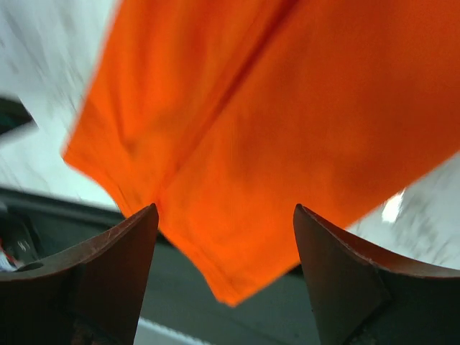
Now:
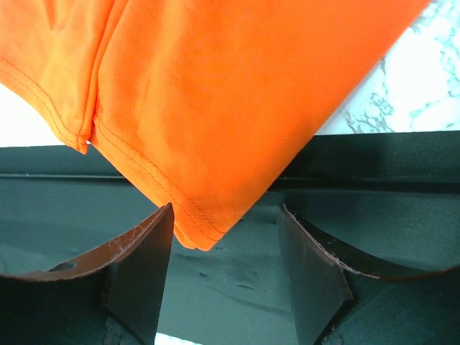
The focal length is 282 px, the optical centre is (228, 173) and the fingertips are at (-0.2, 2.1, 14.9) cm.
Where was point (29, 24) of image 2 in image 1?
[103, 137]
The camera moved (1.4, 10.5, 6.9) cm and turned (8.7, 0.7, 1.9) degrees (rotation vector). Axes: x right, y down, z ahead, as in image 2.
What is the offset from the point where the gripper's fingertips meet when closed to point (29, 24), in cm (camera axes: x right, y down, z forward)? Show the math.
Match in image 1: (103, 137)
Lens distortion: small
Without the rotation = (103, 137) rotated by (-8.7, -0.7, -1.9) degrees = (99, 184)
Disparity in y = 184 - 24 = 160 px
Pixels from centre = 184 - 173 = 11 px
Depth = (focal length * move down - pixels from centre * move ahead) / disparity = (282 * 10.5 - 11 * 6.9) / 160 = (2961 - 75.9) / 160 = 2885.1 / 160 = 18.0 cm
Right of the camera ~ -12.9 cm
Down from the camera ~ -9.6 cm
From the fingertips = (right, down, depth) - fingertips = (-12.9, -9.6, 18.0) - (-0.2, 2.1, 14.9) = (-12.7, -11.7, 3.1) cm
Between the fingers? no
